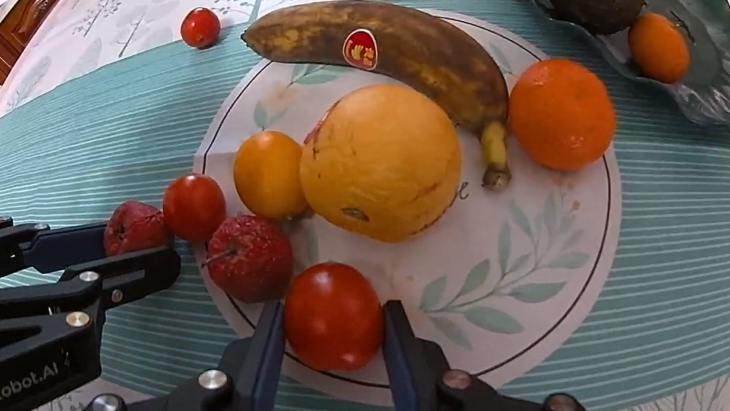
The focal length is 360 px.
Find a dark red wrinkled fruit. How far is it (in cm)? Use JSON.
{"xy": [250, 253], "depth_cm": 12.2}
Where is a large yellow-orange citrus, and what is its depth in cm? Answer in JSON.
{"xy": [382, 162], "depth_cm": 10.3}
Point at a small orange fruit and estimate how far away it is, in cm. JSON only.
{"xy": [560, 106], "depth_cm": 11.0}
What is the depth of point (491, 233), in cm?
13.2
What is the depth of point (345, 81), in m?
0.176
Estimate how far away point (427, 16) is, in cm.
14.1
